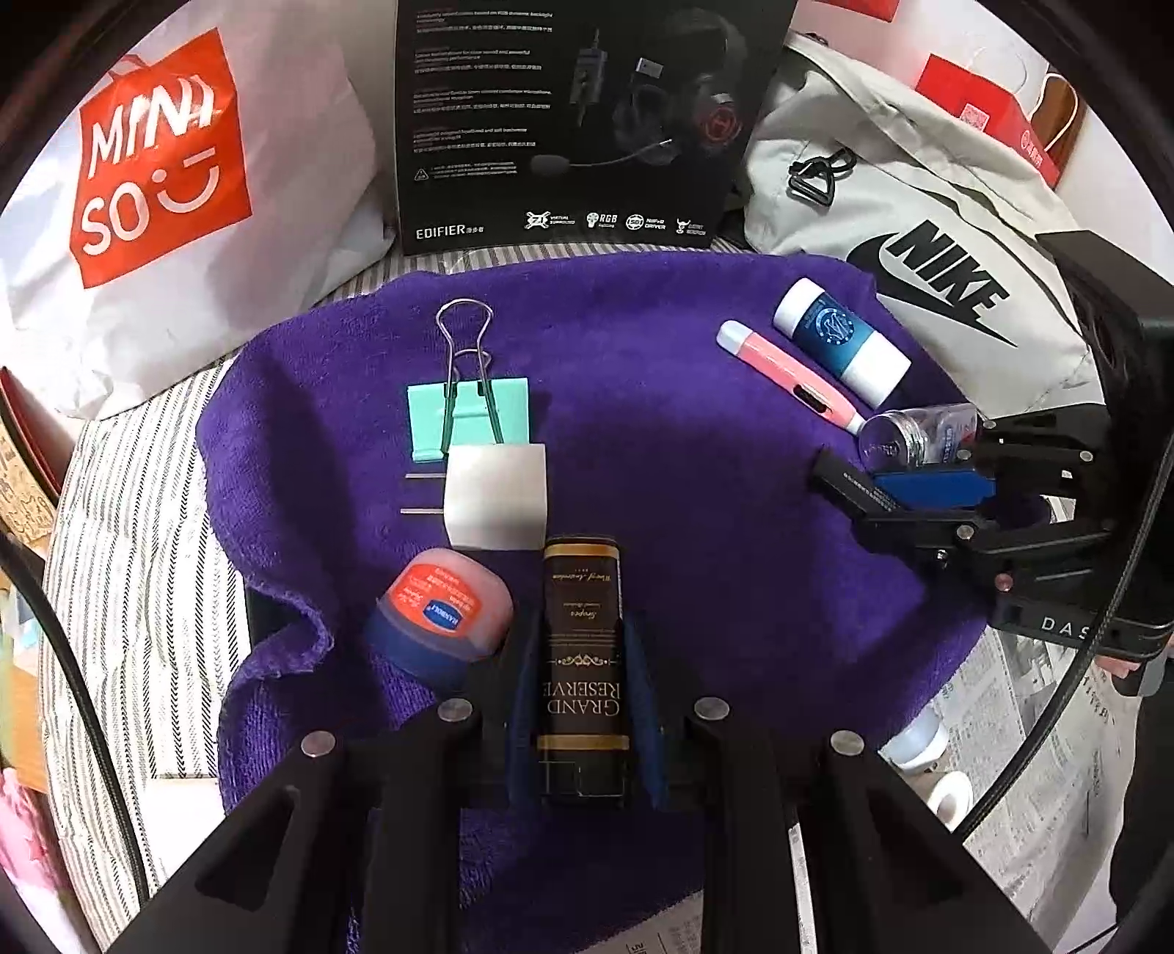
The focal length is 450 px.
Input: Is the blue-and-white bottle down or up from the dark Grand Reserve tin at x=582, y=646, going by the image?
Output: Up.
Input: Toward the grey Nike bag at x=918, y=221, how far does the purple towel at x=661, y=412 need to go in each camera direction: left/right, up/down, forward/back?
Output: Right 18.9 cm / up 15.0 cm / forward 1.0 cm.
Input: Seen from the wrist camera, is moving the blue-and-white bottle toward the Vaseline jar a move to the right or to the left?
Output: Left.
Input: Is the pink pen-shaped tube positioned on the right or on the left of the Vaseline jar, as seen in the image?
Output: Right.
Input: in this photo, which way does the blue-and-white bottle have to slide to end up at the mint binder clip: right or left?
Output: Left.
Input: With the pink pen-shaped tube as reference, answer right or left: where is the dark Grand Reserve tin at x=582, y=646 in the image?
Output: Left.
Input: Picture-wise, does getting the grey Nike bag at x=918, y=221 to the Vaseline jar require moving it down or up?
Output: Down.
